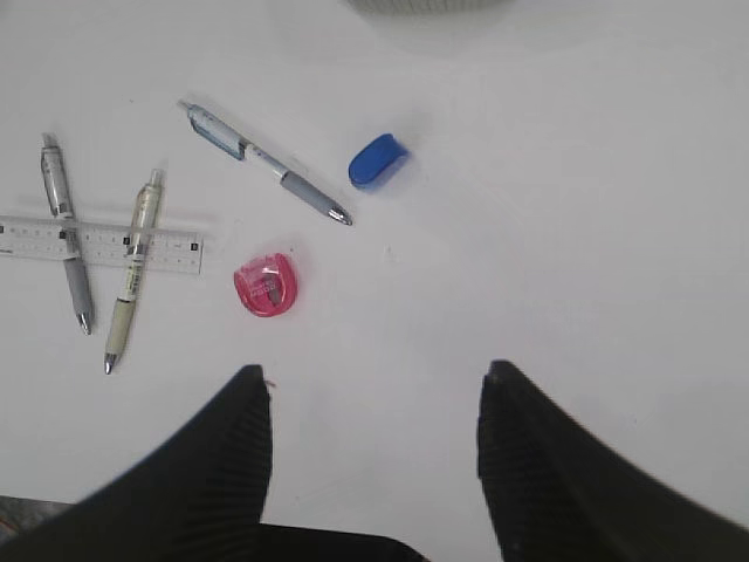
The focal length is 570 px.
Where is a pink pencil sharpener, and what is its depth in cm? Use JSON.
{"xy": [266, 280], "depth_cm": 38.3}
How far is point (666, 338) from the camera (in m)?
0.355
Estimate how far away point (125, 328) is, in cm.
40.8
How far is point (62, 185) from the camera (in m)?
0.423
